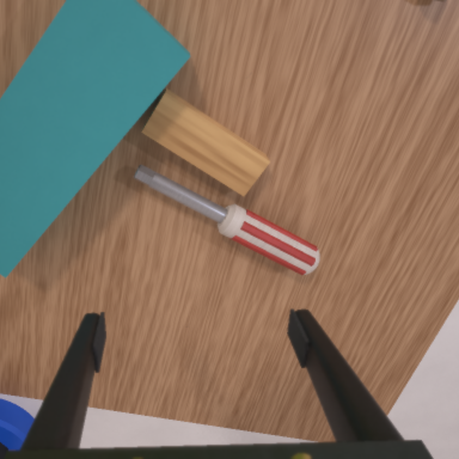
For the fingertips to be even with the block near column 54, row 128, the arm must advance 90 millimetres.
The block near column 204, row 142 is located 114 millimetres from the end effector's fingertips.
To face the block near column 54, row 128 head-on, the hand should translate 66 millimetres to the left and 51 millimetres up.
